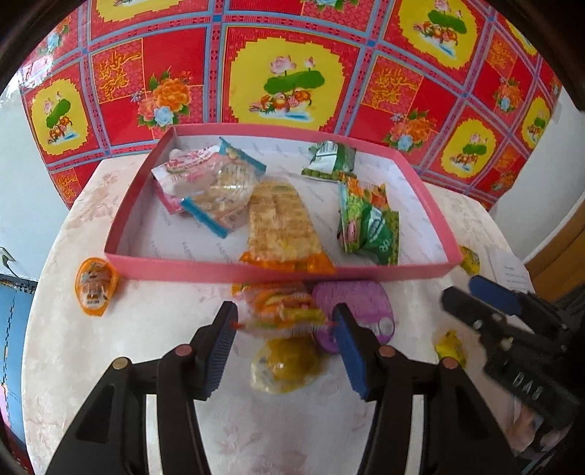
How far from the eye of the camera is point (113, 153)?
8.09 inches

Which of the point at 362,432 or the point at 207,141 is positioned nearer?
the point at 362,432

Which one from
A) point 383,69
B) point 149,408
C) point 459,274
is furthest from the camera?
point 459,274

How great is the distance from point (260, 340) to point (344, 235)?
0.092m

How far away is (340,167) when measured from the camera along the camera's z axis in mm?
206

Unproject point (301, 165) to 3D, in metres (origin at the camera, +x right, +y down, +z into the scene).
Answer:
(0.020, -0.091, 0.231)

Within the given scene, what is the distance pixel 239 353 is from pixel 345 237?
0.347ft

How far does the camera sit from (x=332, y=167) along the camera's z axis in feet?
0.682

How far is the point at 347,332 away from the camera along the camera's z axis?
0.090m

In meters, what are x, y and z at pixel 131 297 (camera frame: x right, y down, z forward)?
(-0.104, 0.034, 0.125)

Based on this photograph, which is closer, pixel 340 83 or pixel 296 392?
pixel 296 392

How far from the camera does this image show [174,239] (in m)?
0.156

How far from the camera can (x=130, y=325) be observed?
11.5 centimetres

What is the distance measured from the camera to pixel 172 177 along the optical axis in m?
0.139

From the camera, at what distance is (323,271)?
0.122 m

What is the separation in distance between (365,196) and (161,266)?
17.1cm

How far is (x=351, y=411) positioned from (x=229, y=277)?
4.55 inches
